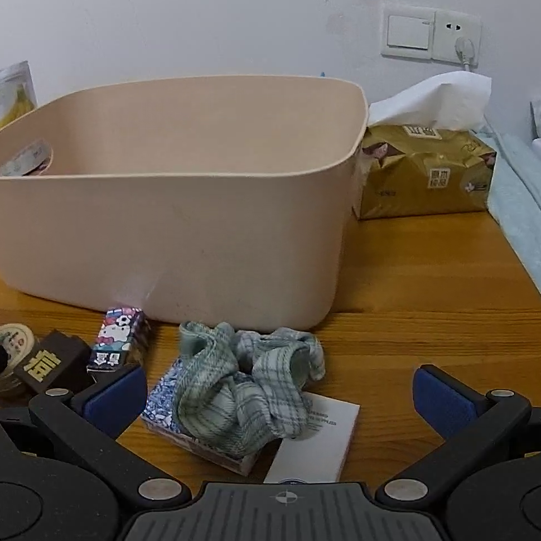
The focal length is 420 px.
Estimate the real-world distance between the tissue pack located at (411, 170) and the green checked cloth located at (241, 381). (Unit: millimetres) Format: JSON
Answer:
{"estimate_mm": 240}
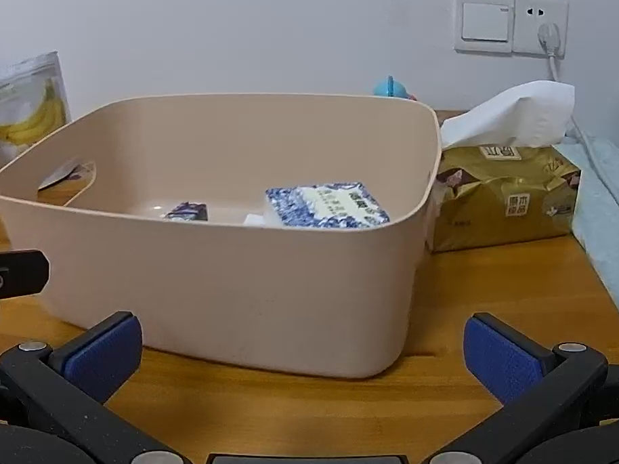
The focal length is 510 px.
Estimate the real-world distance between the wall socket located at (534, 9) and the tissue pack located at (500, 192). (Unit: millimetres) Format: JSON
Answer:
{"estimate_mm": 409}
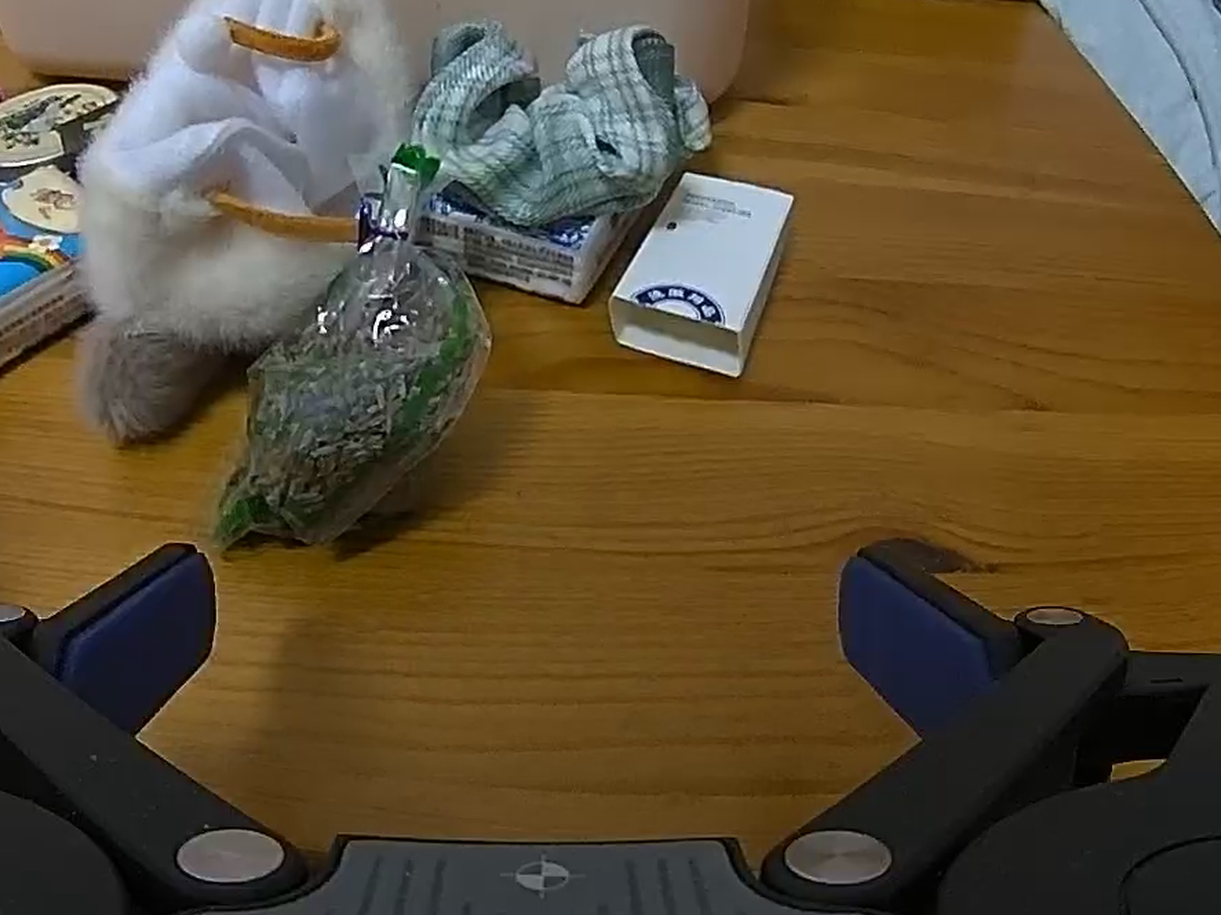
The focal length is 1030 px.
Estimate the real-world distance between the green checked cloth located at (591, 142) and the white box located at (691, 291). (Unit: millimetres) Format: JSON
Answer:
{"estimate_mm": 42}
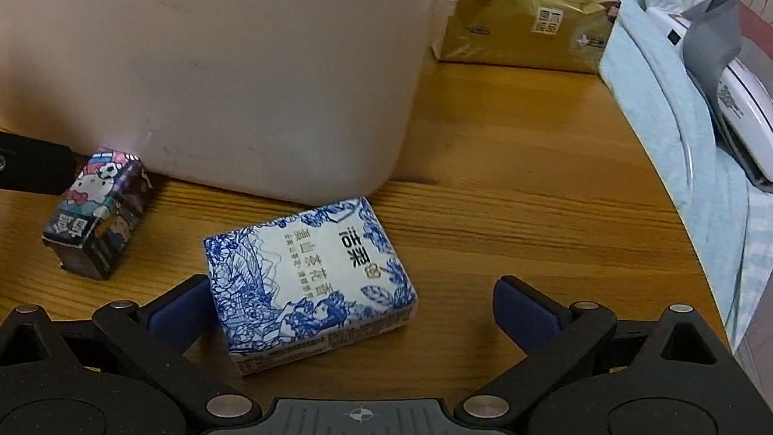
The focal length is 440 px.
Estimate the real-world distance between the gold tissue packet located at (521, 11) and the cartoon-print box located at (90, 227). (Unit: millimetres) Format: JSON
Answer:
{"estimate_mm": 266}
